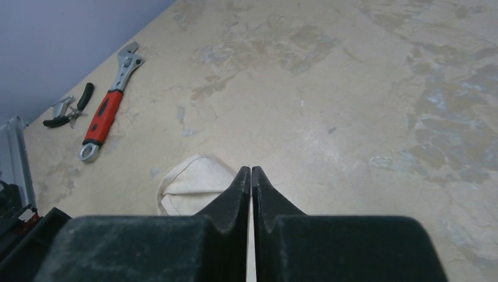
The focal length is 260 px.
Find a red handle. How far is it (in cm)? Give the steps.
Location: (103, 120)
Opposite edges: (92, 143), (117, 89)
Size in the image = sqrt((117 - 92)^2 + (143 - 89)^2) = 60 px
Real size: about 10.2 cm
Distance from the camera = focal length * real size / size in the image = 260 * 10.2 / 60 = 44.2 cm
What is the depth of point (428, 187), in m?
0.225
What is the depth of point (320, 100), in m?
0.306
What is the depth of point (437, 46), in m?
0.288
